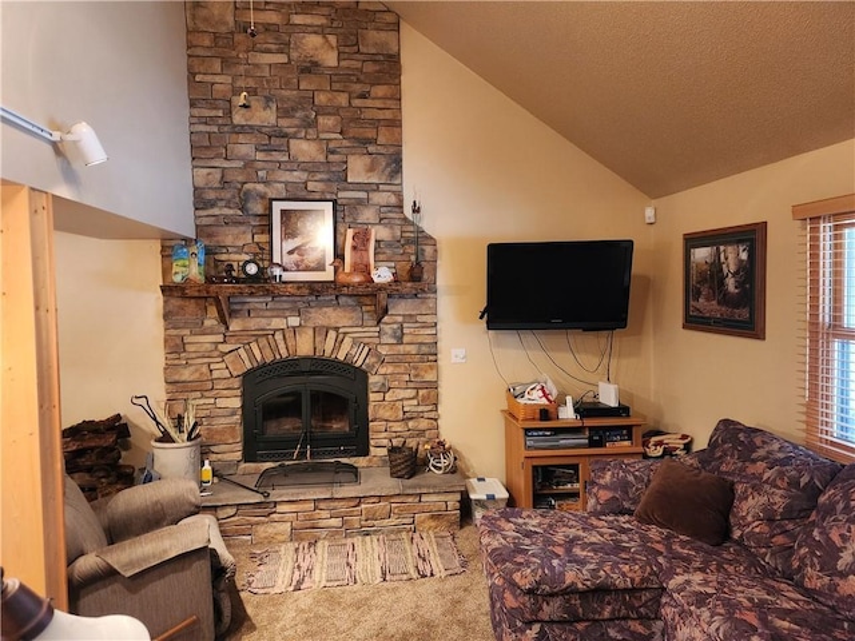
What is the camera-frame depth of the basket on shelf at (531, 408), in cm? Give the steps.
Edge pixels: (506, 405), (557, 417)
Physical size across the view ~ 35.2 cm
Size in the image = sqrt((557 - 506)**2 + (417 - 405)**2) = 52 px
Focal length ~ 540 px
Distance from the camera = focal length * physical size / size in the image = 540 * 35.2 / 52 = 365.5 cm
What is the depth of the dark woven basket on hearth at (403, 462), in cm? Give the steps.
Edge pixels: (402, 444), (402, 479)
Physical size across the view ~ 23.4 cm
Size in the image = 479 - 444 = 35 px
Distance from the camera = focal length * physical size / size in the image = 540 * 23.4 / 35 = 361.0 cm
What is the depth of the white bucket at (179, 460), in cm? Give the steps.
Edge pixels: (152, 460), (201, 460)
Physical size across the view ~ 31.1 cm
Size in the image = 201 - 152 = 49 px
Distance from the camera = focal length * physical size / size in the image = 540 * 31.1 / 49 = 342.7 cm
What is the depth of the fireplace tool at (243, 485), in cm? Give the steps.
Edge pixels: (213, 473), (269, 496)
Physical size across the view ~ 39.8 cm
Size in the image = sqrt((269 - 213)**2 + (496 - 473)**2) = 61 px
Distance from the camera = focal length * physical size / size in the image = 540 * 39.8 / 61 = 352.3 cm
